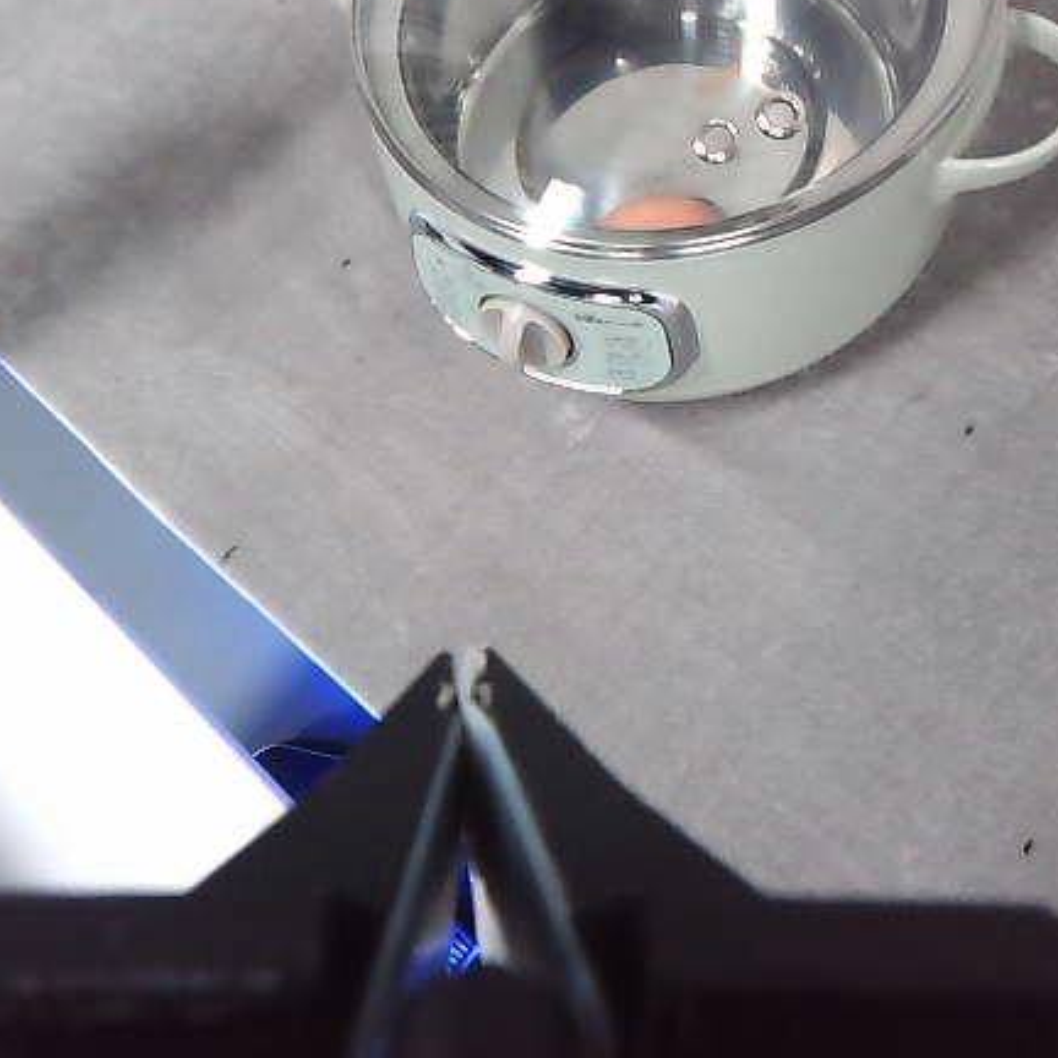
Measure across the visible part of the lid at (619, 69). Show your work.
Physical size ~ 22.5 cm
Edge pixels: (361, 69), (980, 69)
Size in pixels = 980 - 361 = 619 px
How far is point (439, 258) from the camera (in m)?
0.428
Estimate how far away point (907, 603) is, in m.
0.448
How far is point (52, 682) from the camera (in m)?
0.499
